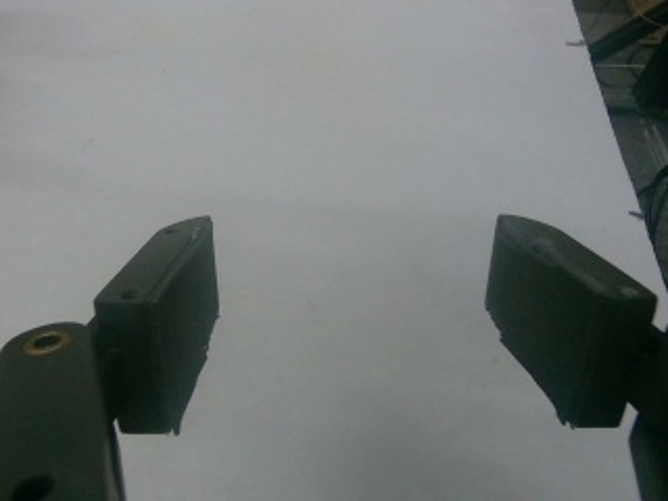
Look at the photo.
The camera's distance to the spot at (92, 245) comes out to 17.7 centimeters.
The spot at (412, 437) sits 13.4 centimeters from the camera.
The segment joining the spot at (105, 28) and the spot at (412, 278) has a length of 24.7 centimeters.
The distance from the spot at (412, 437) to the spot at (533, 178) is 12.0 centimeters.
In this image, the depth of the spot at (406, 117) is roughly 21.7 centimeters.
